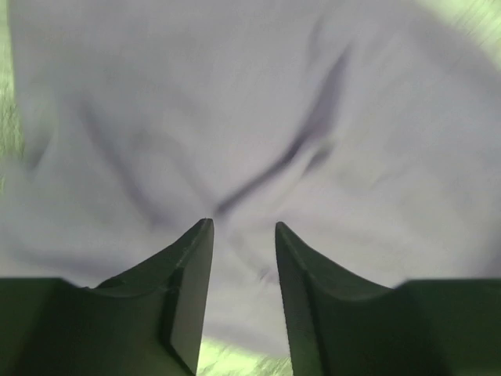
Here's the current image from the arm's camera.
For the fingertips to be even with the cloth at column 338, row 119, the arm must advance 4.0 inches.
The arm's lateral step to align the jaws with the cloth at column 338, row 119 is 2.7 inches to the right.
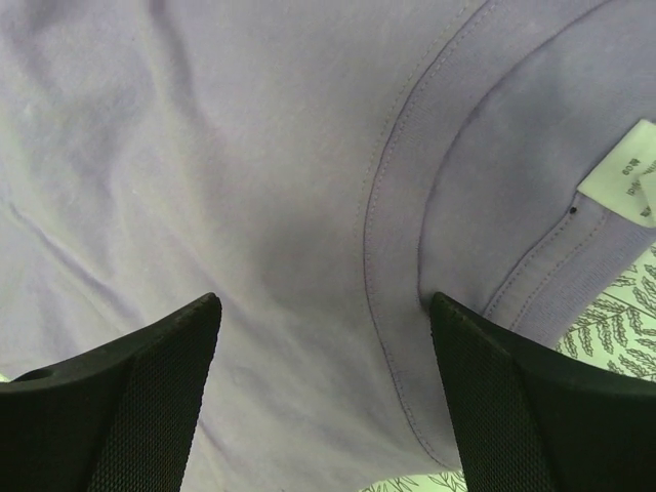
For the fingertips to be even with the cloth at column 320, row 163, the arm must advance 1.7 inches.
